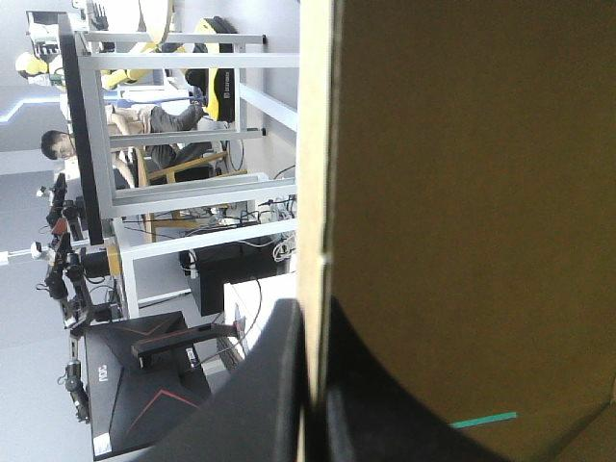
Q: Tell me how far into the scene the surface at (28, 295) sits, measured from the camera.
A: about 10.3 feet
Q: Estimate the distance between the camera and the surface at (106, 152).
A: about 5.3 feet
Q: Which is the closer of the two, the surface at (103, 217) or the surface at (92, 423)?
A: the surface at (92, 423)
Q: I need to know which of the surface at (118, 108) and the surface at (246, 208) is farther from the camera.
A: the surface at (118, 108)
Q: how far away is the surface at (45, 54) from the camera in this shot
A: about 7.6 feet
